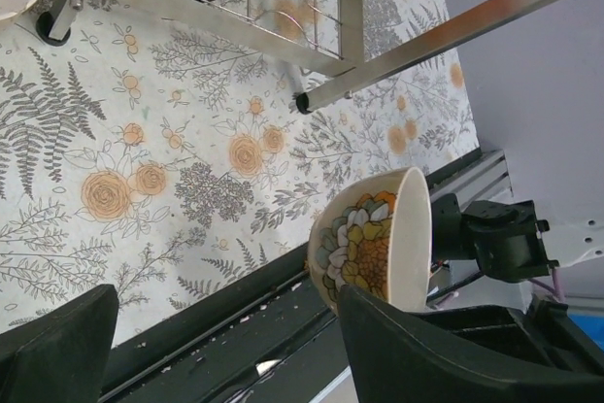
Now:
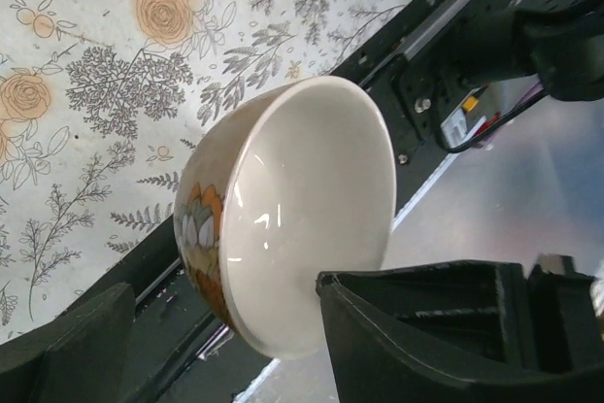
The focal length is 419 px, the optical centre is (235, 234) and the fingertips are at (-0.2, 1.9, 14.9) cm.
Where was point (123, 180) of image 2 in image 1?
[193, 254]
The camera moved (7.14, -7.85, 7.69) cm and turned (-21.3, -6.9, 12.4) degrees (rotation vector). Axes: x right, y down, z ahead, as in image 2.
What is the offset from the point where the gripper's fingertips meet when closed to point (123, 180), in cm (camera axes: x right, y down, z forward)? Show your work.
Same point in image 1: (193, 254)
Lens distortion: small
With the camera's turn undone = (193, 254) rotated by (21.3, 6.9, -12.4) degrees = (231, 98)
Parallax in x = 231 - 123 = 108 px
Pixels from centre = 231 - 235 = -4 px
Depth = (focal length * move right - pixels from centre * move ahead) / parallax = (419 * 7.14 - (-4) * 7.69) / 108 = (2991.66 - (-30.76)) / 108 = 3022.42 / 108 = 28.0 cm
Right of the camera = (x - centre x) * depth / focal length = (123 - 235) * 28.0 / 419 = -7.5 cm
Down from the camera = (y - centre y) * depth / focal length = (180 - 234) * 28.0 / 419 = -3.6 cm
Offset = (right, down, depth) - fingertips = (-7.5, -3.6, 28.0) - (-0.2, 1.9, 14.9) = (-7.3, -5.5, 13.1) cm
Between the fingers? no
